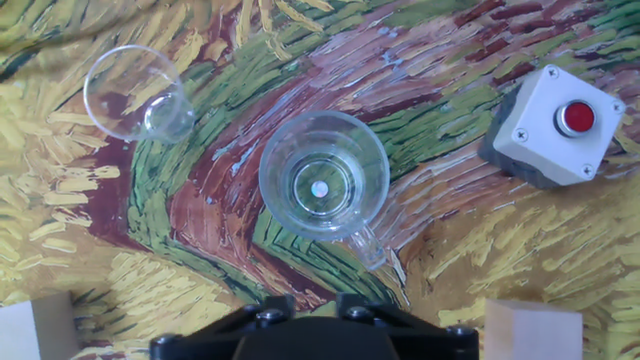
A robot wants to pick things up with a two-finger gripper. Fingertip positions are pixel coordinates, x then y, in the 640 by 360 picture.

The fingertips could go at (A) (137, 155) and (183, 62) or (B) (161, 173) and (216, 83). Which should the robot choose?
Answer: A

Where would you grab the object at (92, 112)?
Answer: [[108, 142], [179, 60]]

